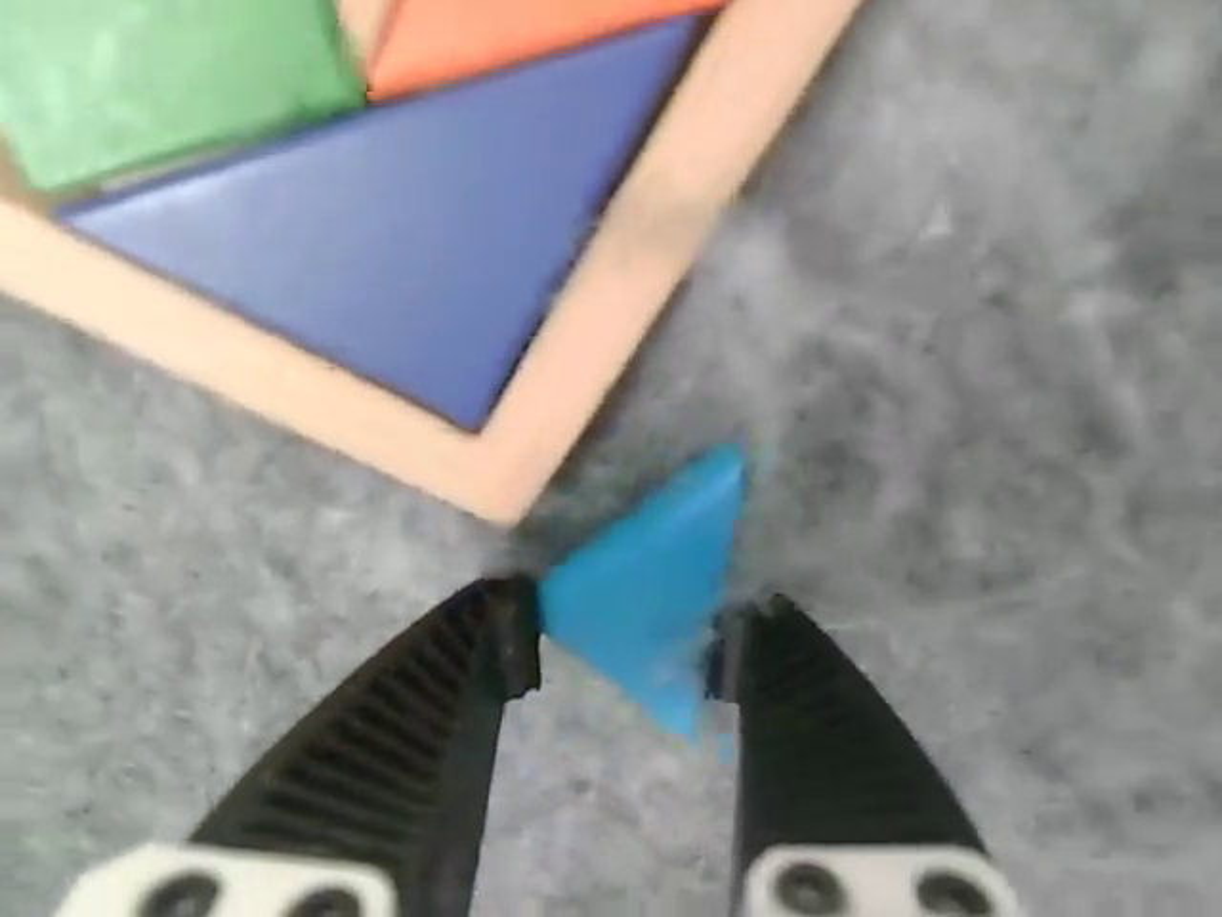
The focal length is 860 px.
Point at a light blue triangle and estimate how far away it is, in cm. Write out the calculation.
Pixel: (640, 595)
Edges: (561, 562), (721, 593)
Size in the image = sqrt((721 - 561)^2 + (593 - 562)^2) = 163 px
Actual size ≈ 2.2 cm
Distance from the camera = focal length * actual size / size in the image = 860 * 2.2 / 163 = 11.6 cm
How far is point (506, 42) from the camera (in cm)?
8.1
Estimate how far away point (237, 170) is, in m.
0.087
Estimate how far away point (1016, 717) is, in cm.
13.0
